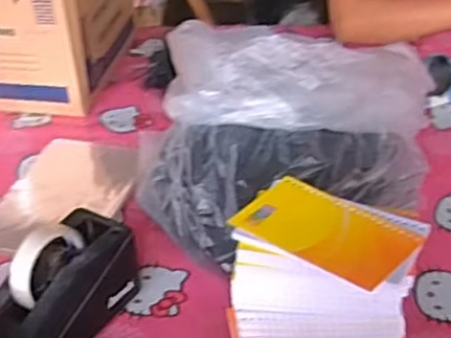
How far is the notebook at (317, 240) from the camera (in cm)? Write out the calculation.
Edge pixels: (237, 212), (410, 271)
Actual span ≈ 14.0 cm
Apparent span = sqrt((410 - 237)^2 + (271 - 212)^2) = 183 px
Focal length ≈ 660 px
Distance = focal length * actual span / apparent span = 660 * 14.0 / 183 = 50.5 cm
